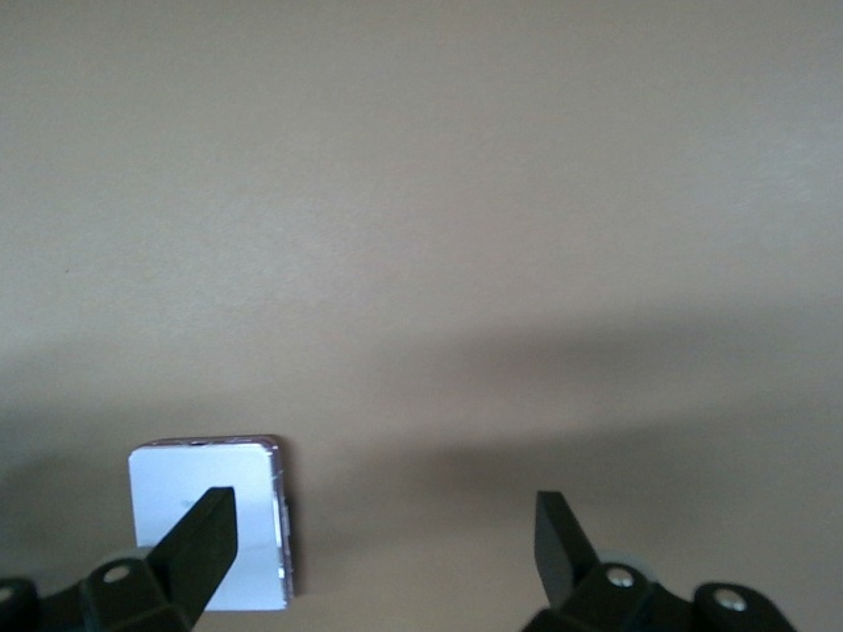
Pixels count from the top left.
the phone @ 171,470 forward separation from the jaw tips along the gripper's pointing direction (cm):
8
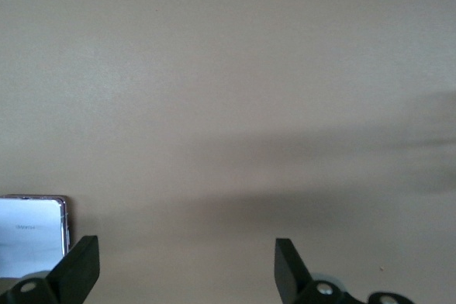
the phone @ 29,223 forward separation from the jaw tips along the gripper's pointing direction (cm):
13
